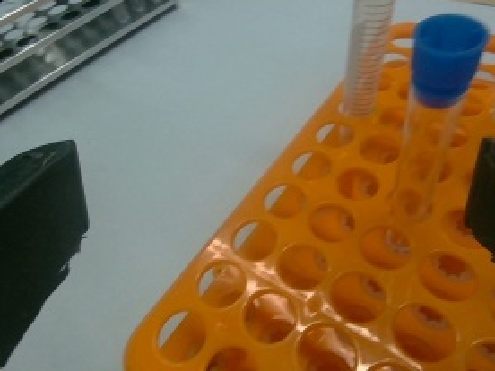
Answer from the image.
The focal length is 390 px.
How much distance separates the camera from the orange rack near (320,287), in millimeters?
140 millimeters
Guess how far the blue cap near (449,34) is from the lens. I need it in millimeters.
94 millimeters
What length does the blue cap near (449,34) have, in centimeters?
2.2 centimeters
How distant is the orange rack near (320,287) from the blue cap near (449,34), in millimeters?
92 millimeters
